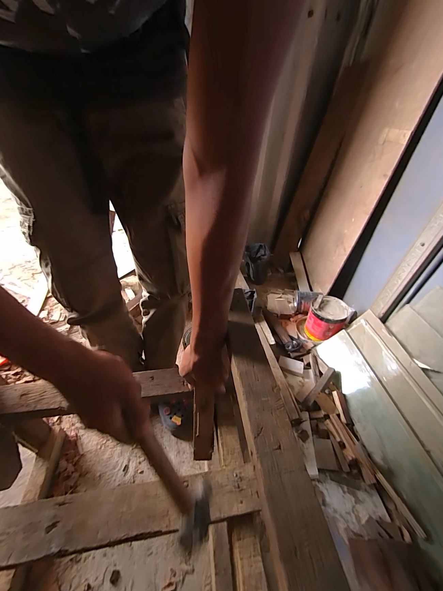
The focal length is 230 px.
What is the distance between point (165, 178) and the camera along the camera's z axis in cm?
42.5

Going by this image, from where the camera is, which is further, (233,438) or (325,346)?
(325,346)

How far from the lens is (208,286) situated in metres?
0.281

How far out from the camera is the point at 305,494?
213 millimetres

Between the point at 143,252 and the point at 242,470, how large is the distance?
18.20 inches

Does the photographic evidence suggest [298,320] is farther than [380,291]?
Yes

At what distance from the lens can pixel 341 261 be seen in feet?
3.455

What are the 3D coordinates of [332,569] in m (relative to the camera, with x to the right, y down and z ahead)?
(0.087, 0.215, 0.179)

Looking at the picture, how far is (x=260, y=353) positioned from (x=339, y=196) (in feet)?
3.457

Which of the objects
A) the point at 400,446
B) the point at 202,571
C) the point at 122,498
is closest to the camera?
the point at 122,498

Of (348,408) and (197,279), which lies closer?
(197,279)

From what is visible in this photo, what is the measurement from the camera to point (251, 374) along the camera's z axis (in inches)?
11.98

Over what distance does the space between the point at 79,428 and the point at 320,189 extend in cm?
146.5

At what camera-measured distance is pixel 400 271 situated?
2.603ft

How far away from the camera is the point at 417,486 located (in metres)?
0.589

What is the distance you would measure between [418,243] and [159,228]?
31.35 inches

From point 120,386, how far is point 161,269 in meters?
0.328

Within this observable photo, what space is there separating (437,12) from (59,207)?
3.911 feet

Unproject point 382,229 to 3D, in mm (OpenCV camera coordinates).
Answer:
(627, -259, 890)

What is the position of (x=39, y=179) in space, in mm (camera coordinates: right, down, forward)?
(-294, -188, 368)

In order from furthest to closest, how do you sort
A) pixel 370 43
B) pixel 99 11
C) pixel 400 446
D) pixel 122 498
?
pixel 370 43
pixel 400 446
pixel 122 498
pixel 99 11

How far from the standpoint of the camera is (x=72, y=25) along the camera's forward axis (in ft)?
0.604

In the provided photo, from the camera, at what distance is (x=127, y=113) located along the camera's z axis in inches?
14.05
